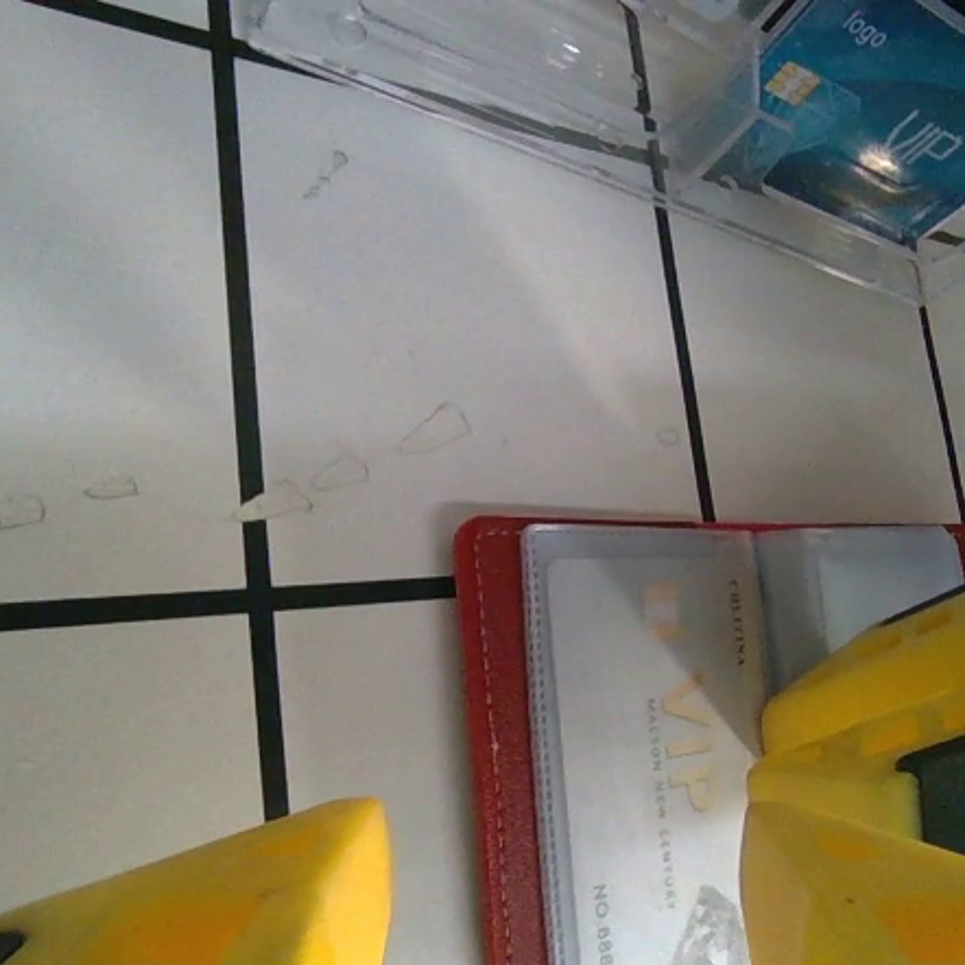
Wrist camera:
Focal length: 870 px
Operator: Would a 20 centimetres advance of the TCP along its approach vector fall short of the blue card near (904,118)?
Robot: Nope.
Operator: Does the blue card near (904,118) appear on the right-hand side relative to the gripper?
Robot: Yep.
